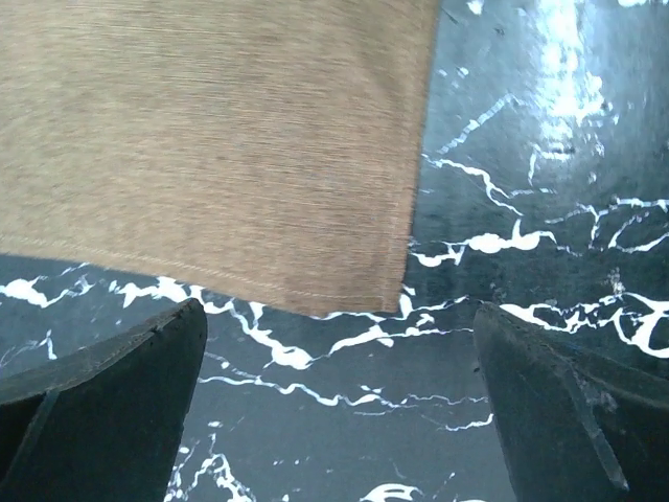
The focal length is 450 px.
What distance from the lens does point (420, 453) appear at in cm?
22.5

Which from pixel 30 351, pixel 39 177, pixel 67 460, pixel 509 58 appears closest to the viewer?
pixel 67 460

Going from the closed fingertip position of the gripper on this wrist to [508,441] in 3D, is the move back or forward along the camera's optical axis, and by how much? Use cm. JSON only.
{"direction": "back", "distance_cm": 3.1}

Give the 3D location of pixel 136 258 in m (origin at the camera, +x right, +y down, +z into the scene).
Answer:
(-0.101, 0.004, 0.234)

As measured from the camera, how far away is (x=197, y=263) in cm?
22.7

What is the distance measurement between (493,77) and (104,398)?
0.583ft

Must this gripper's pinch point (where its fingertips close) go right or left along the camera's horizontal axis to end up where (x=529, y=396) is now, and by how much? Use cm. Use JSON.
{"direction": "right", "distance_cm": 4.5}

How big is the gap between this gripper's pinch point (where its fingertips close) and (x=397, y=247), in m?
0.07

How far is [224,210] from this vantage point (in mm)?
219

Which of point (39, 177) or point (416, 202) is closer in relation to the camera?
point (416, 202)

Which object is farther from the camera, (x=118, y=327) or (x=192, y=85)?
(x=118, y=327)

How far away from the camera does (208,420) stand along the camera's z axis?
0.25 m

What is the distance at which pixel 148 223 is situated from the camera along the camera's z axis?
0.23 metres

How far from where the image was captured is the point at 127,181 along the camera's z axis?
0.748ft

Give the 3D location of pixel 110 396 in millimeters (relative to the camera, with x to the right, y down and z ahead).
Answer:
(-44, 29, 90)

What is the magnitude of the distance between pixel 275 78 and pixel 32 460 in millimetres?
172

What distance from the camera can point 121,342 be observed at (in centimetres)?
10.4

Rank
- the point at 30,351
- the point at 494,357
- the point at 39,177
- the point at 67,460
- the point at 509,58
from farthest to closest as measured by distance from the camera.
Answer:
the point at 30,351 → the point at 39,177 → the point at 509,58 → the point at 494,357 → the point at 67,460

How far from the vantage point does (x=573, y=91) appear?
179 millimetres

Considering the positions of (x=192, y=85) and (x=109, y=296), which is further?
(x=109, y=296)

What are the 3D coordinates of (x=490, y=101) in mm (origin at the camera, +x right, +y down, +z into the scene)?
(65, -62, 187)

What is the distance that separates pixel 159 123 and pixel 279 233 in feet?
0.26

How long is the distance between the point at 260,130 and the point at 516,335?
5.80 inches

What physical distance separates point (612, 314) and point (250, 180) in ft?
0.57

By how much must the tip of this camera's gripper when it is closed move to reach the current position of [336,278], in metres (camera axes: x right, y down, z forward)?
(-0.001, -0.006, 0.066)

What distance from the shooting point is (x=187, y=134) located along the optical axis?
21.7 cm

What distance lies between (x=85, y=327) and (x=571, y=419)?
0.835 feet
